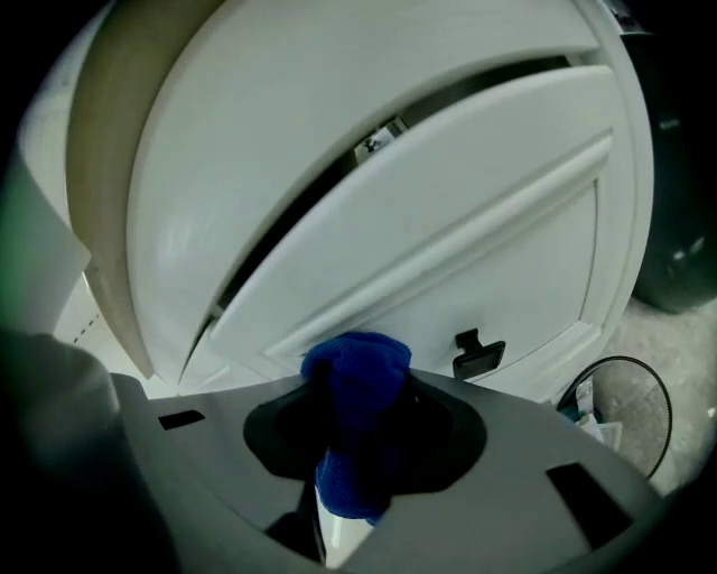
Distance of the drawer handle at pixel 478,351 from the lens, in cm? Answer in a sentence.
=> Relative to the camera, the drawer handle at pixel 478,351 sits at a depth of 7.9 cm.
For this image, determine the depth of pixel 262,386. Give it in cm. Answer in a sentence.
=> Measured from the camera, pixel 262,386 is 7.1 cm away.
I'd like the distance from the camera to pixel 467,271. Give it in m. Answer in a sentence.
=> The depth of pixel 467,271 is 0.064 m.
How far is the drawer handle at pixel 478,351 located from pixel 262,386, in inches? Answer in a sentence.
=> The distance from the drawer handle at pixel 478,351 to pixel 262,386 is 4.5 in.
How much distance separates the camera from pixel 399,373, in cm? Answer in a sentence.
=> Measured from the camera, pixel 399,373 is 8.7 cm away.
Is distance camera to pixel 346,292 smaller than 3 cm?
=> Nope.
